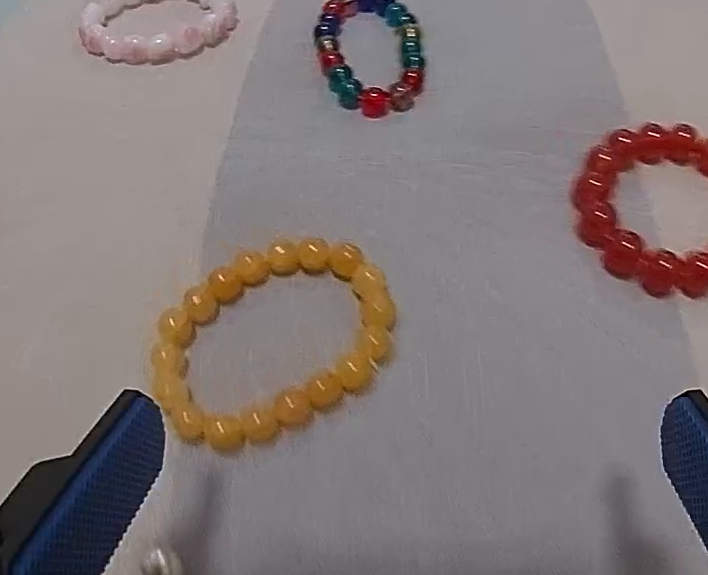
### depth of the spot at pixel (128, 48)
23.4 cm.

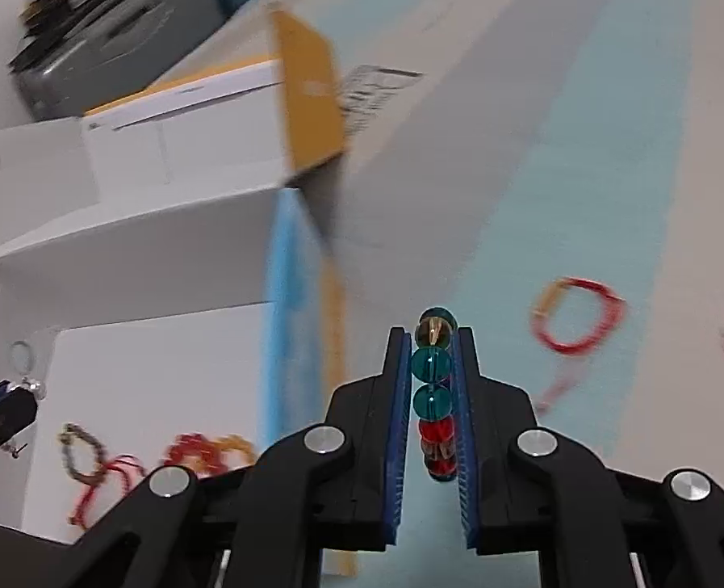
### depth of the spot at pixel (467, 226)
41.3 cm.

